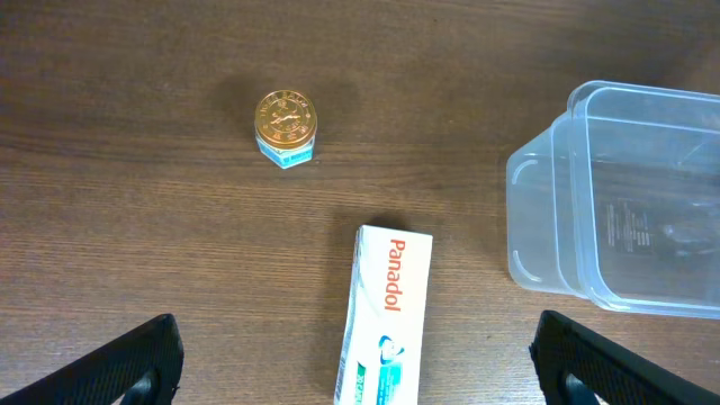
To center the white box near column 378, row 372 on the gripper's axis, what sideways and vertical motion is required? Right: 11 mm, down: 125 mm.
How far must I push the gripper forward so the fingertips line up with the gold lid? Approximately 164 mm.
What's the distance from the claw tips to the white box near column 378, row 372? Approximately 154 mm.
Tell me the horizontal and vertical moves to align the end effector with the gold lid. Left: 48 mm, up: 18 mm.
